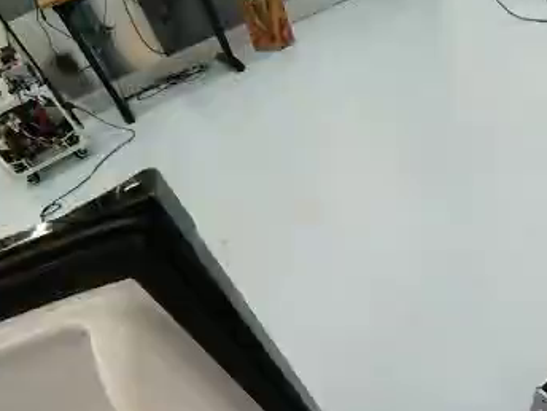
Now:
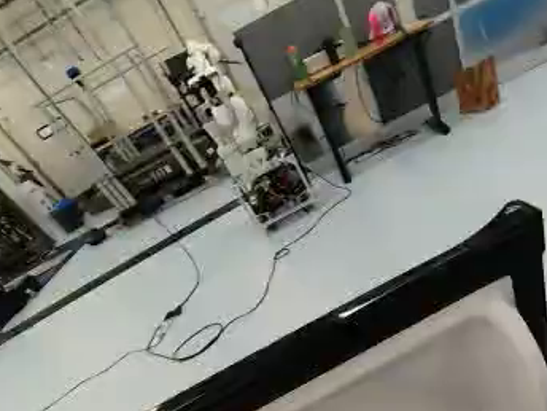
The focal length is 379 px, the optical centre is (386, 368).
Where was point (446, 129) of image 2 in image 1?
[239, 67]
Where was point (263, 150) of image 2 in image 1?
[2, 80]
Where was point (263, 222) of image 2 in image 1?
[20, 171]
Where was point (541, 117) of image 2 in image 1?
[332, 60]
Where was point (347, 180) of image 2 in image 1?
[130, 120]
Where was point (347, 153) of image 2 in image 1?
[126, 88]
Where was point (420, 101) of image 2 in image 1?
[206, 32]
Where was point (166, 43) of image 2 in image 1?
out of view
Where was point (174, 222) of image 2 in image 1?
out of view
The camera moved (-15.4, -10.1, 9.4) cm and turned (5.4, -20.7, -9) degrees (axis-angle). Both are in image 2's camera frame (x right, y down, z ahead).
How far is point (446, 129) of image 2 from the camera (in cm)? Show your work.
In image 1: (239, 67)
Lens distortion: too large to triangulate
Depth ≈ 296.4 cm
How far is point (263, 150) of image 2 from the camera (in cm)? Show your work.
In image 1: (2, 80)
Lens distortion: too large to triangulate
Depth ≈ 263.8 cm
